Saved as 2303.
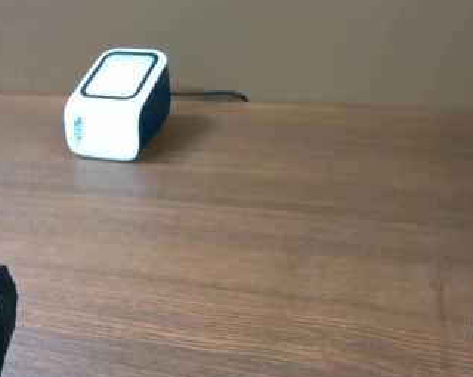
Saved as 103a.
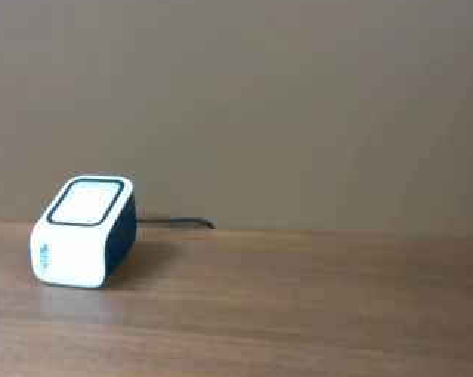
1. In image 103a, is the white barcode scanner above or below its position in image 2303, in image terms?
below
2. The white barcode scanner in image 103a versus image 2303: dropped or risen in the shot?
dropped
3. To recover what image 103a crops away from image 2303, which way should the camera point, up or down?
down
